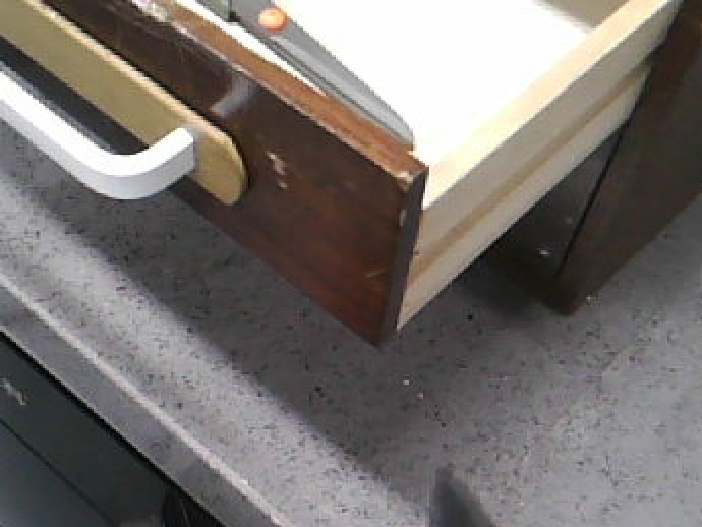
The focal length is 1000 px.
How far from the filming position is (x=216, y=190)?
0.32m

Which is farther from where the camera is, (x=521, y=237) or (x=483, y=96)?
(x=521, y=237)

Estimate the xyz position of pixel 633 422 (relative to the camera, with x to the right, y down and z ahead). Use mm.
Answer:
(123, 69, 443)

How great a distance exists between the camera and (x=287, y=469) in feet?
1.33

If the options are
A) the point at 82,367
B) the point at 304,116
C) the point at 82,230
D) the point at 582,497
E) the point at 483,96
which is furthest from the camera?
the point at 82,230

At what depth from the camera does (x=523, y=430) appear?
43.2cm

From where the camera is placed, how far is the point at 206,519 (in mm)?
484

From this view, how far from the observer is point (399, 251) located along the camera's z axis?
279mm

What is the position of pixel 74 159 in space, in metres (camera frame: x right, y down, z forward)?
(-0.085, -0.032, 0.306)

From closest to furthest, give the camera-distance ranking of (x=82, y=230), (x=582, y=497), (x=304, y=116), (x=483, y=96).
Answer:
(x=304, y=116), (x=483, y=96), (x=582, y=497), (x=82, y=230)

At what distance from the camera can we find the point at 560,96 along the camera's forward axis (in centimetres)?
31.3

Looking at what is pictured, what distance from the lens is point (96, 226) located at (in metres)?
0.48

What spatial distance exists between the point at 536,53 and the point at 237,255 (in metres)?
0.17

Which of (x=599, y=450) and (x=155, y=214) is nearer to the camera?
(x=599, y=450)

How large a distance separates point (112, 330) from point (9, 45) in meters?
0.13

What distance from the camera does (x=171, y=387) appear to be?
426 millimetres

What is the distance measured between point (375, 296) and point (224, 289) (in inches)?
6.98

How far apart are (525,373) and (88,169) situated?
23.0 cm

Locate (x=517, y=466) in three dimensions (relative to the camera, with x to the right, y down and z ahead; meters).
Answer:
(0.069, 0.085, 0.420)

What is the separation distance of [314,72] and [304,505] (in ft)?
0.56

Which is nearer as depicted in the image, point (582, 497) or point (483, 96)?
point (483, 96)

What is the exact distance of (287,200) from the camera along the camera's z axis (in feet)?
0.99

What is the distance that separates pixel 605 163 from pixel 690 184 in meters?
0.11
